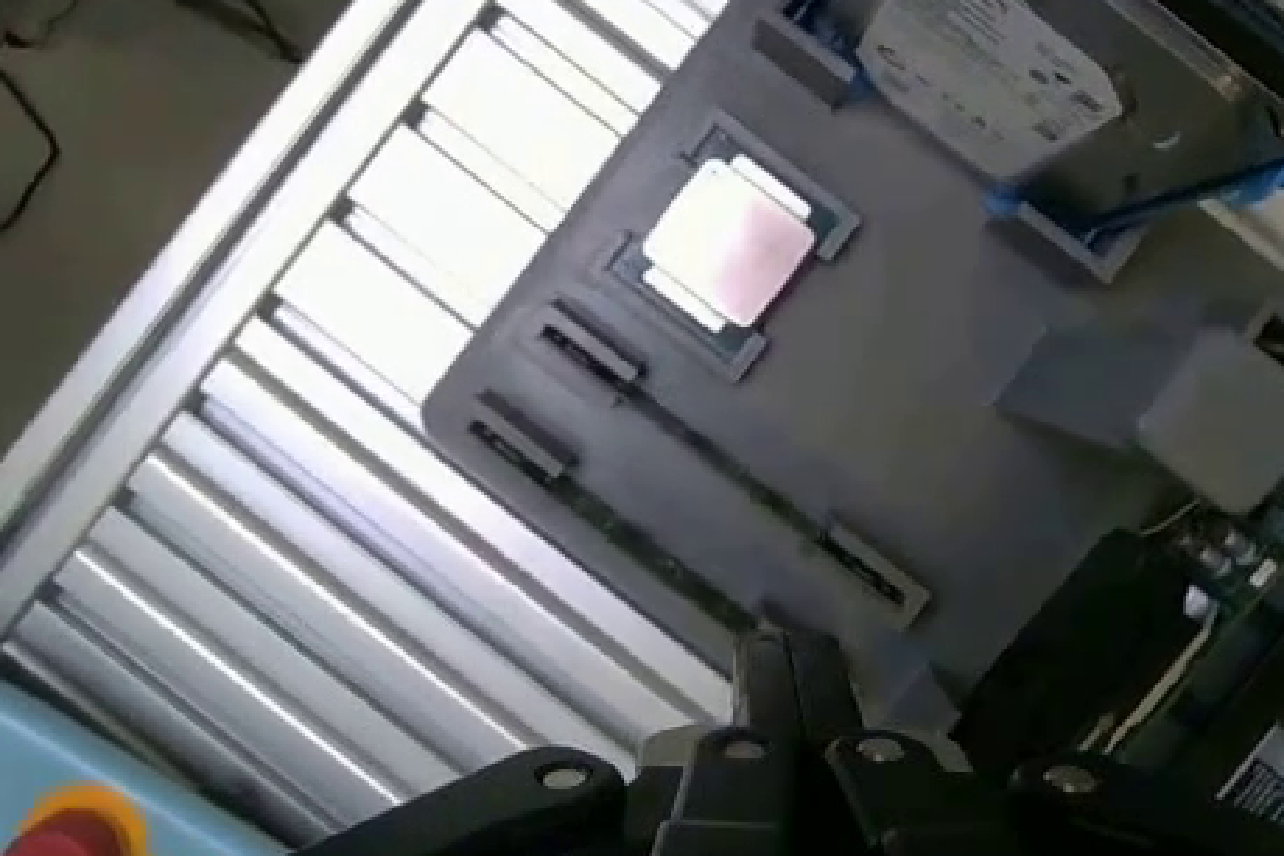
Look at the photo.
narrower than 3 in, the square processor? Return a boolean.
True
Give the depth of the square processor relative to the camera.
~13.2 in
